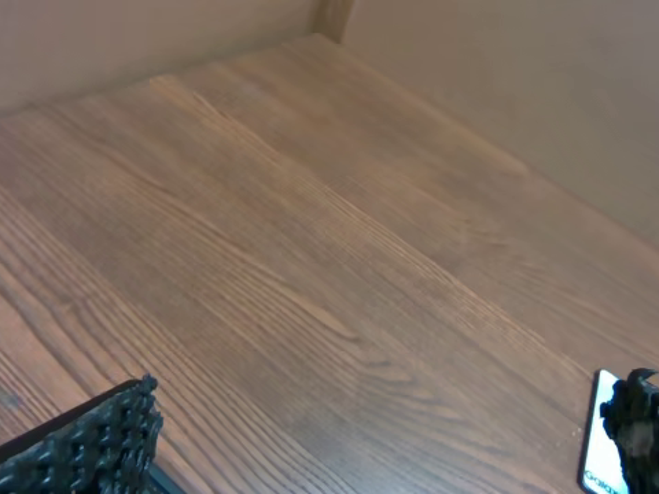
- If I'm looking through this camera, how far away is the spot at (442, 190)? [m]
- 0.668m
- What's the length of the vector from the spot at (512, 335) to the spot at (499, 115)? [m]
- 0.451m
- I'm trying to figure out if the spot at (512, 335) or the spot at (499, 115) is closer to the camera. Which?
- the spot at (512, 335)
- How far from the spot at (617, 367) is the spot at (306, 280)? [m]
- 0.397m
- When you look at this picture and think about how far things are from the camera, which would you say is nearer, the spot at (62, 424) or the spot at (306, 280)?
- the spot at (62, 424)
- Tell me how far into the scene the spot at (617, 367) sits, measured from the camera. [m]
- 0.518m
- Any idea how far the spot at (62, 424) is from the spot at (247, 205)? [m]
- 0.469m
